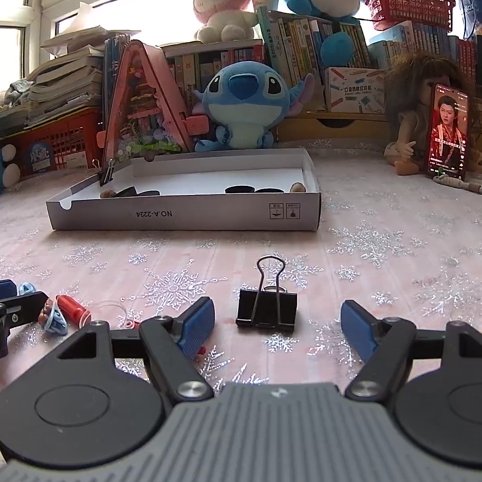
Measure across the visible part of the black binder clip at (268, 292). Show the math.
Actual size ≈ 3.3 cm
Endpoints: (240, 289), (297, 296)
Size in pixels = √((297 - 240)² + (296 - 289)²) = 57 px
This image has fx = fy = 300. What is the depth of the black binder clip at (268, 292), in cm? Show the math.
Distance = focal length · actual size / size in pixels = 300 · 3.3 / 57 = 17.4 cm
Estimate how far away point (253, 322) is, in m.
0.159
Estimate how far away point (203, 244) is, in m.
0.246
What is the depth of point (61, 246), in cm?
24.3
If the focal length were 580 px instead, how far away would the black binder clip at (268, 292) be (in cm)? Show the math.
Distance = focal length · actual size / size in pixels = 580 · 3.3 / 57 = 33.6 cm
